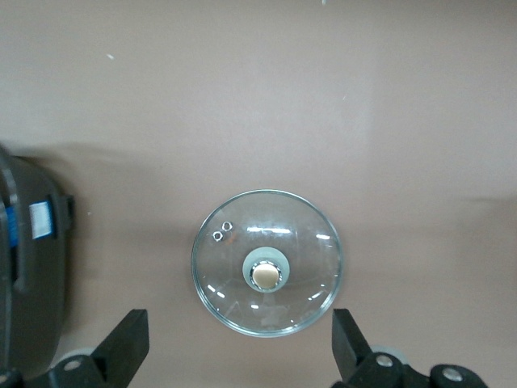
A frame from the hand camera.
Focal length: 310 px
What's the distance from my viewpoint to the lid at (268, 255)? I need it in centimeters. No need to be exact. Number only.
Answer: 47
What's the lateral misalignment of the lid at (268, 255) relative to the jaws? I need it in centimeters. No need to be exact.
Answer: right 2
